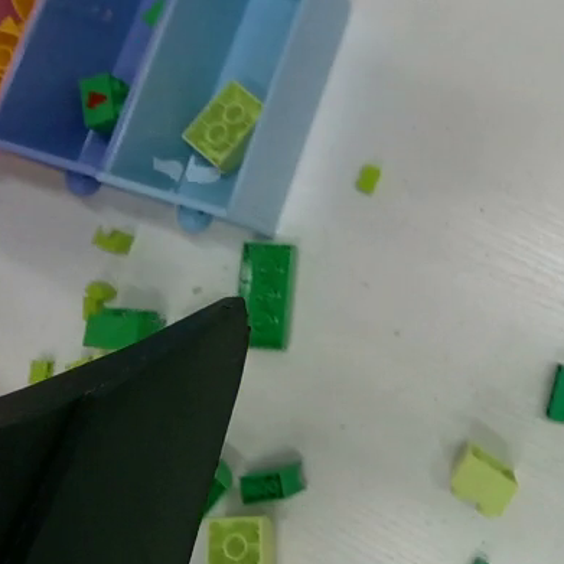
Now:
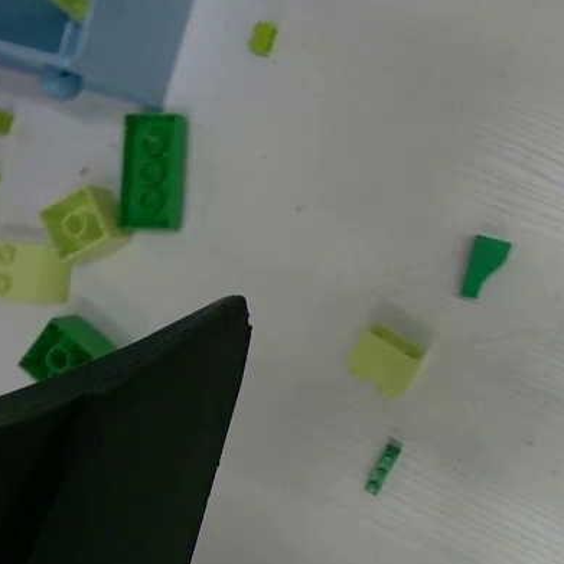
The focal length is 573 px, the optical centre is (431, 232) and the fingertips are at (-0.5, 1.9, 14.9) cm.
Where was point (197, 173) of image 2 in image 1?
[303, 297]
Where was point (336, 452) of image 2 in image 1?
out of view
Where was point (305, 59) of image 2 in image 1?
[403, 198]
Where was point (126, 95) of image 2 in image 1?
[245, 224]
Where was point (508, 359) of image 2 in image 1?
out of view
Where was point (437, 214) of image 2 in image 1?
[523, 341]
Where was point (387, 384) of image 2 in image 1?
[485, 503]
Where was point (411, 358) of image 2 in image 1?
[506, 478]
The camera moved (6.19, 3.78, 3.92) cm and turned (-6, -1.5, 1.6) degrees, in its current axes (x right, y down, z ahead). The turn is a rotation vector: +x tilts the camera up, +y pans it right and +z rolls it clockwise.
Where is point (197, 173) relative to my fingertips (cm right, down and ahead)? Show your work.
Match in image 1: (303, 297)
Lens distortion: small
With the camera's turn undone = (303, 297) rotated by (6, 1.5, -1.6) degrees = (320, 240)
Shift in x = 320 - 197 = 123 px
Pixels from centre = 320 - 431 = -111 px
Depth = (focal length * move right - pixels from centre * move ahead) / shift = (573 * 6.19 - (-111) * 3.92) / 123 = (3546.87 - (-435.12)) / 123 = 3981.99 / 123 = 32.4 cm
Right of the camera ≈ -13.4 cm
Down from the camera ≈ -3.3 cm
From the fingertips = (right, down, depth) - fingertips = (-13.4, -3.3, 32.4) - (-0.5, 1.9, 14.9) = (-12.9, -5.2, 17.5) cm
Would the fingertips close on that exact spot? no
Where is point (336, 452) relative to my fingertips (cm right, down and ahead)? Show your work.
Match in image 1: out of view, so can't triangulate
Estimated depth ≈ 30.0 cm
Right of the camera = (x - centre x) * depth / focal length = (336 - 431) * 30.0 / 573 = -5.0 cm
Down from the camera = (y - centre y) * depth / focal length = (452 - 232) * 30.0 / 573 = 11.5 cm
From the fingertips = (right, down, depth) - fingertips = (-5.0, 11.5, 30.0) - (-0.5, 1.9, 14.9) = (-4.5, 9.6, 15.1) cm
Would the fingertips close on that exact spot? no
